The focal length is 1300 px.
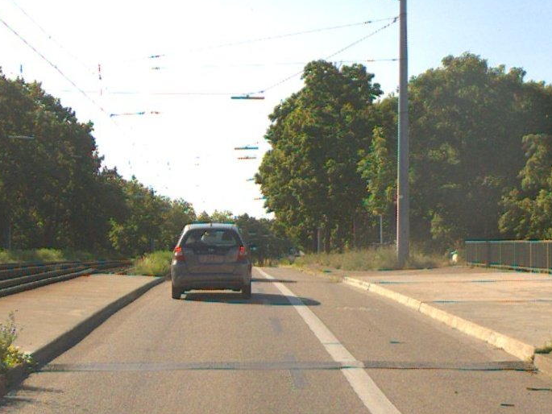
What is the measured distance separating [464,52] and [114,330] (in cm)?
5133

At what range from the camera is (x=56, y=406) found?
1079 centimetres

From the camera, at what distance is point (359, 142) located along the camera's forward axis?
6856 cm

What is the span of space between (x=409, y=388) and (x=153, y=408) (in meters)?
2.79

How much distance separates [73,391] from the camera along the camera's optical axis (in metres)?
11.8

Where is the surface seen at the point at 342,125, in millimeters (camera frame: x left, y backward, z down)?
(-3578, -69615, -4149)

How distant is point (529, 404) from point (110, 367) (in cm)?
470

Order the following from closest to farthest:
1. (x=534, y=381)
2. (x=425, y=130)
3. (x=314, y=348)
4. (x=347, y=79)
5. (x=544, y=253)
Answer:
(x=534, y=381) < (x=314, y=348) < (x=544, y=253) < (x=425, y=130) < (x=347, y=79)

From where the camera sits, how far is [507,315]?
19725mm

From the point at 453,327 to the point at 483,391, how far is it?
283 inches

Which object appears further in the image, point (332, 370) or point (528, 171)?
point (528, 171)

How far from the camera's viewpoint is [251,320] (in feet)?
67.0

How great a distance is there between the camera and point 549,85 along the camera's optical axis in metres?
63.9

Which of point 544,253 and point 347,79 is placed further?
point 347,79

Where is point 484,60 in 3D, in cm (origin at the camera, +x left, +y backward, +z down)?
(-1013, -6332, -676)

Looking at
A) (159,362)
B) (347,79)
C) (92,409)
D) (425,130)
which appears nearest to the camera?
(92,409)

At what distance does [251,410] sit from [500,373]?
4.09 metres

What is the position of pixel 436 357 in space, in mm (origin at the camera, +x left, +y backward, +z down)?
(-1858, -15061, 1663)

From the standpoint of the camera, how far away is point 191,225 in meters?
26.3

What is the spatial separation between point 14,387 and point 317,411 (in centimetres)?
307

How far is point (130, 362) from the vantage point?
557 inches

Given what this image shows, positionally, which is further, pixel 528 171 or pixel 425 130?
pixel 425 130

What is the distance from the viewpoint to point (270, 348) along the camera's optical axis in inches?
622
